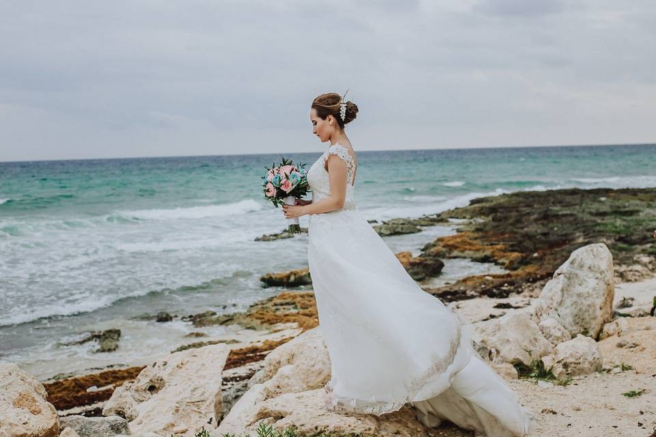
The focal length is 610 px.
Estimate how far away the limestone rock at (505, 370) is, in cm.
626.2
